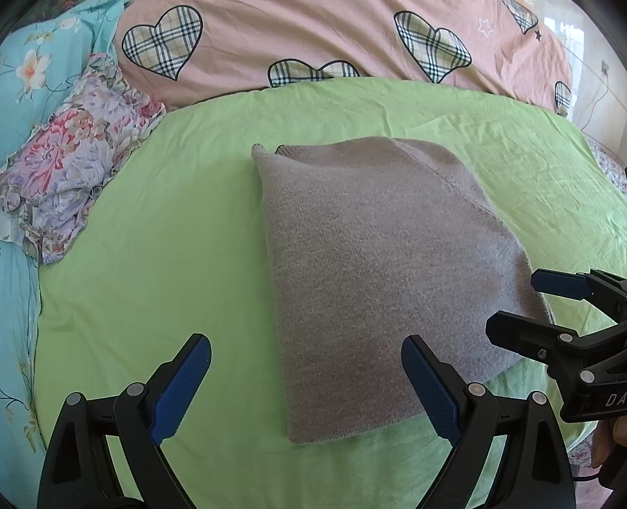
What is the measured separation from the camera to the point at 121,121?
363 mm

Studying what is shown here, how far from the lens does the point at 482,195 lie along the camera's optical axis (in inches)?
8.39

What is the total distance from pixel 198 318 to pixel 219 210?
0.13 metres

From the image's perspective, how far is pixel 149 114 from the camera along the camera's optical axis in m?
0.43

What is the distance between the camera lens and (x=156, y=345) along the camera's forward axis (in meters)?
0.18

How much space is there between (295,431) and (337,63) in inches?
23.77

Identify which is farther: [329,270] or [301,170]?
[301,170]

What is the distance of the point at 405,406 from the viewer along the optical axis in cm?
12.5

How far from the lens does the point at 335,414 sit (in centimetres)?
12.9

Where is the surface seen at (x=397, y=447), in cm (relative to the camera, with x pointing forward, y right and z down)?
(12.8, 5.9, 13.1)

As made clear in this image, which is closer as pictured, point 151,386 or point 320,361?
point 151,386

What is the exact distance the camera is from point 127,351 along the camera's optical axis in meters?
0.17

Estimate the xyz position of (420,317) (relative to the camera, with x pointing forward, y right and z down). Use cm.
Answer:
(14.5, 6.7, 3.9)

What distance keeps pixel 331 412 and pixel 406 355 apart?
0.206ft

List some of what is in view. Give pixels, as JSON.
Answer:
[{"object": "floral cushion", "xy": [61, 164]}, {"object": "turquoise bedspread", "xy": [8, 94]}]

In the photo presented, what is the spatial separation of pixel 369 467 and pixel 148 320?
22.3cm

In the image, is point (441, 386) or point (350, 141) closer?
point (441, 386)

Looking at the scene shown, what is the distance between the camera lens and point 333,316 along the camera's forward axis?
0.15 meters
